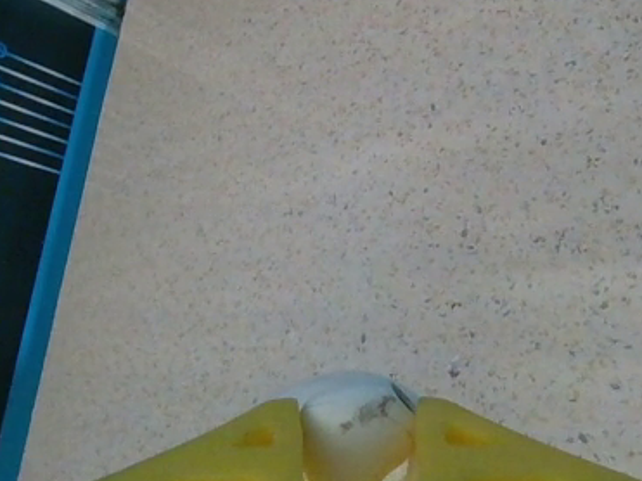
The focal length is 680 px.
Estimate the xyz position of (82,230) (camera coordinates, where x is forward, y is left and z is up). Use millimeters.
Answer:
(679, 235, 10)

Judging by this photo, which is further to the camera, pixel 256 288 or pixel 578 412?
pixel 256 288

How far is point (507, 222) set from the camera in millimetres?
345

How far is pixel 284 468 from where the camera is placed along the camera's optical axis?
2.91 inches

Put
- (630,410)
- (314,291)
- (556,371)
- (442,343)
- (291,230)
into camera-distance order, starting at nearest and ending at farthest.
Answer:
(630,410) → (556,371) → (442,343) → (314,291) → (291,230)

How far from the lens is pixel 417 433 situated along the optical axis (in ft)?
0.27

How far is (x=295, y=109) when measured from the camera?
0.49 m

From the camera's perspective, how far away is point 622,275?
0.30 meters

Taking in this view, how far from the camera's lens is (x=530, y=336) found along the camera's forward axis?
32.3 centimetres

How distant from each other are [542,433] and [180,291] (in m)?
0.31

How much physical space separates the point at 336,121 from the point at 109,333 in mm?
282

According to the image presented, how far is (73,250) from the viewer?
0.68 m

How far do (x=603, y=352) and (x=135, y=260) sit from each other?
41.2cm

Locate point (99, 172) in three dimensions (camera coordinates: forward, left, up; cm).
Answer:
(68.7, 22.2, 7.0)

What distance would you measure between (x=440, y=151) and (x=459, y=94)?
0.04 m

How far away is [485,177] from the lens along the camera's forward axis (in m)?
0.36

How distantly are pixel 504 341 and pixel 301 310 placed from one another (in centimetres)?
14.5

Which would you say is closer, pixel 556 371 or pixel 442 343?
pixel 556 371

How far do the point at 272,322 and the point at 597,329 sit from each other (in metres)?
0.22

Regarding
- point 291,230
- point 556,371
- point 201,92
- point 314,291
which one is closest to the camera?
point 556,371

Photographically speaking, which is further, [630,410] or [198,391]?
[198,391]

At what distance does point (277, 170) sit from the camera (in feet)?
1.60

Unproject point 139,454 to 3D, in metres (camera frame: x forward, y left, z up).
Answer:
(0.516, 0.133, -0.156)
